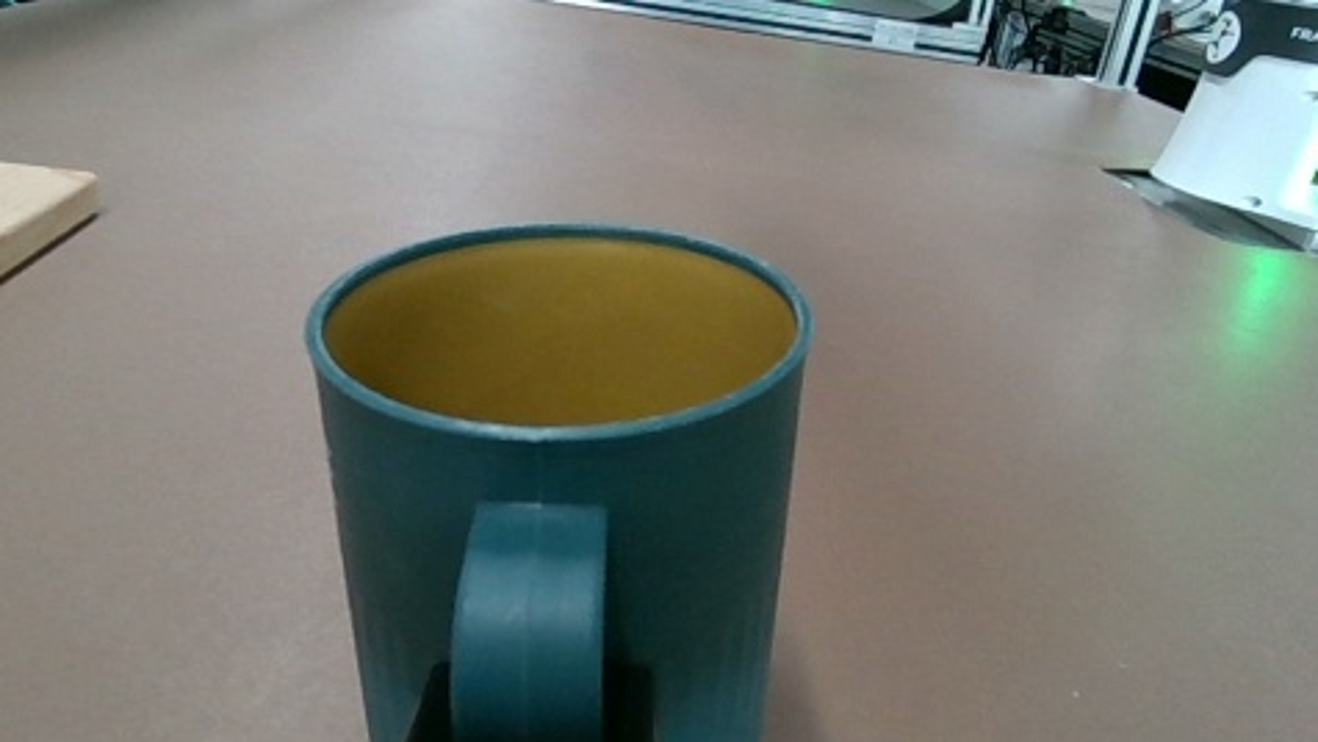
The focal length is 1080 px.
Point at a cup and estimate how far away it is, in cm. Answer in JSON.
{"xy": [557, 405], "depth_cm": 20.8}
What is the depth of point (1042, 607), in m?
0.285
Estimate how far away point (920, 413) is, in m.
0.390
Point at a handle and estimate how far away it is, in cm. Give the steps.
Pixel: (527, 635)
Edges: (456, 738), (600, 740)
Span in the image = sqrt((600 - 456)^2 + (740 - 738)^2) = 144 px
Physical span ≈ 1.7 cm
Depth = focal length * physical span / span in the image = 1080 * 1.7 / 144 = 12.8 cm
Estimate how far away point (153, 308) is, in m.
0.387
